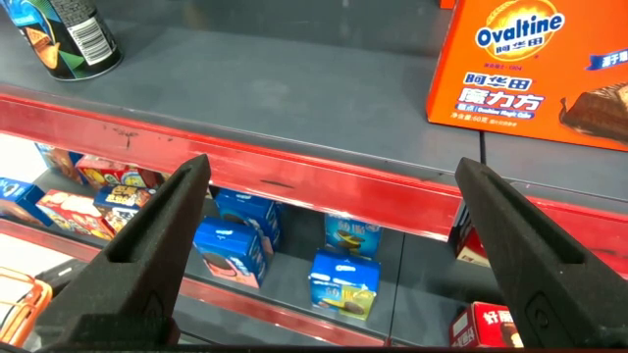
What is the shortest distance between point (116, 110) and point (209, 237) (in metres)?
0.293

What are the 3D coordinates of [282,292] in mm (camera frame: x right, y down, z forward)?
(-57, 217, 594)

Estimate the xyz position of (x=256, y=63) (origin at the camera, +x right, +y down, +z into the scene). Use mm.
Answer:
(-54, -108, 305)

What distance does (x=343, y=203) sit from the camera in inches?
9.24

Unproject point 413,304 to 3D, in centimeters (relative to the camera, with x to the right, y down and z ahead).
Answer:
(17.9, 22.9, 56.9)

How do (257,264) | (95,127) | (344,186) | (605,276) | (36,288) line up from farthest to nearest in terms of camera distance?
(36,288)
(257,264)
(95,127)
(344,186)
(605,276)

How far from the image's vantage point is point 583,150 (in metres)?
0.213

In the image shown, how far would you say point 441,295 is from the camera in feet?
1.888

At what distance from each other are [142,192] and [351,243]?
38.1 cm

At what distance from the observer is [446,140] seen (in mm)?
226

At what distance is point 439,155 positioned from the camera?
0.714 feet

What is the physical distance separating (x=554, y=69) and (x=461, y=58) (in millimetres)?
51

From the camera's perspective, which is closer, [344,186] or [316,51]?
[344,186]

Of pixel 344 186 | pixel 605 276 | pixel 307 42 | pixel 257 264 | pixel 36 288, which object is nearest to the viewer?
pixel 605 276

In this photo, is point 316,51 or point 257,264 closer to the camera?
point 316,51

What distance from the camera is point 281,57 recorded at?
31.0 cm

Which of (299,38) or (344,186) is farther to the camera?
(299,38)

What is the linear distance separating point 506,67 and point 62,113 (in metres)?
0.344

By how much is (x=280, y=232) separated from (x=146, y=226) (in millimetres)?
585

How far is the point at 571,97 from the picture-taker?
0.635 feet

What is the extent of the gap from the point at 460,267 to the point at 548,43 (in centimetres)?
51.6

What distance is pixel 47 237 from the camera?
68.9 centimetres

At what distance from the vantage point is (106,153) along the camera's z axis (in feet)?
0.934
